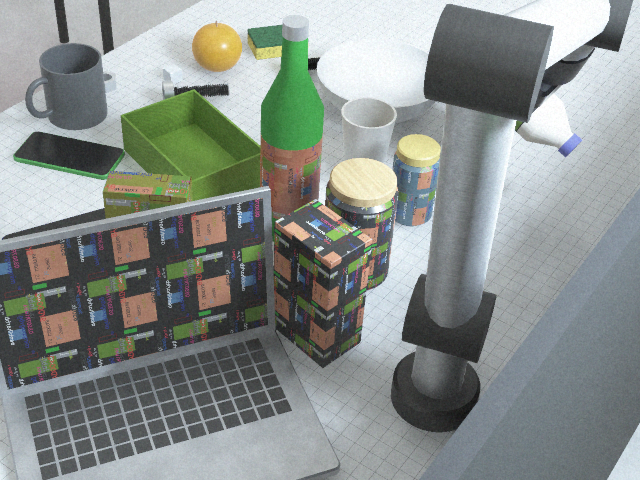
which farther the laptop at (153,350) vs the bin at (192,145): The bin.
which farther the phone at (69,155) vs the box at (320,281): The phone.
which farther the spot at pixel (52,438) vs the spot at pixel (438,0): The spot at pixel (438,0).
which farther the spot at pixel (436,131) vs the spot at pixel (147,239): The spot at pixel (436,131).
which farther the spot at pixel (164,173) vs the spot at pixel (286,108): The spot at pixel (164,173).
